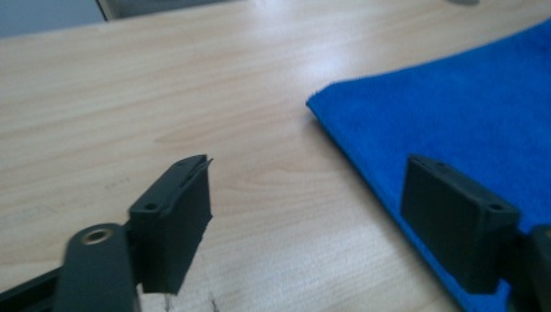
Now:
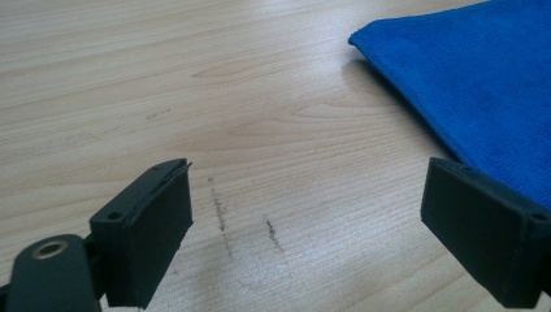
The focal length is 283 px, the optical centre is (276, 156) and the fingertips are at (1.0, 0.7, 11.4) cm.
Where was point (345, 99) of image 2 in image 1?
[300, 163]
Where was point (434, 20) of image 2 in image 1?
[390, 78]
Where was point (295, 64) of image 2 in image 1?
[255, 126]
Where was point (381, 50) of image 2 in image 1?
[334, 111]
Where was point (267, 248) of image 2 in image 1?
out of view
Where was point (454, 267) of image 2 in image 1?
out of view
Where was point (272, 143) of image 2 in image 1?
[224, 214]
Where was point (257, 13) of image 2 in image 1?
[225, 72]
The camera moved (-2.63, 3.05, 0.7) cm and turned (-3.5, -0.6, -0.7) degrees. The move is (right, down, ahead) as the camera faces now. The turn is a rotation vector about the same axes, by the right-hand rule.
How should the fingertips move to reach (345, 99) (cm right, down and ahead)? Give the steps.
In image 1: (300, 163)
Lens distortion: small
Without the rotation = (300, 163) rotated by (3.5, 0.6, 0.7) degrees = (303, 146)
Parallax in y = 146 - 99 = 47 px
Pixels from centre = 146 - 156 = -10 px
Depth = (focal length * move down - pixels from centre * move ahead) / parallax = (283 * 3.05 - (-10) * 0.7) / 47 = (863.15 - (-7)) / 47 = 870.15 / 47 = 18.5 cm
Right of the camera = (x - centre x) * depth / focal length = (345 - 276) * 18.5 / 283 = 4.5 cm
Down from the camera = (y - centre y) * depth / focal length = (99 - 156) * 18.5 / 283 = -3.7 cm
From the fingertips = (right, down, depth) - fingertips = (4.5, -3.7, 18.5) - (1.0, 0.7, 11.4) = (3.5, -4.4, 7.1) cm
Between the fingers? no
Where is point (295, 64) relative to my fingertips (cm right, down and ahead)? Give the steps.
In image 1: (255, 126)
Lens distortion: small
Without the rotation = (255, 126) rotated by (3.5, 0.6, 0.7) degrees = (258, 108)
Parallax in y = 108 - 64 = 44 px
Pixels from centre = 108 - 156 = -48 px
Depth = (focal length * move down - pixels from centre * move ahead) / parallax = (283 * 3.05 - (-48) * 0.7) / 44 = (863.15 - (-33.6)) / 44 = 896.75 / 44 = 20.4 cm
Right of the camera = (x - centre x) * depth / focal length = (295 - 276) * 20.4 / 283 = 1.4 cm
Down from the camera = (y - centre y) * depth / focal length = (64 - 156) * 20.4 / 283 = -6.6 cm
From the fingertips = (right, down, depth) - fingertips = (1.4, -6.6, 20.4) - (1.0, 0.7, 11.4) = (0.4, -7.3, 9.0) cm
Between the fingers? no
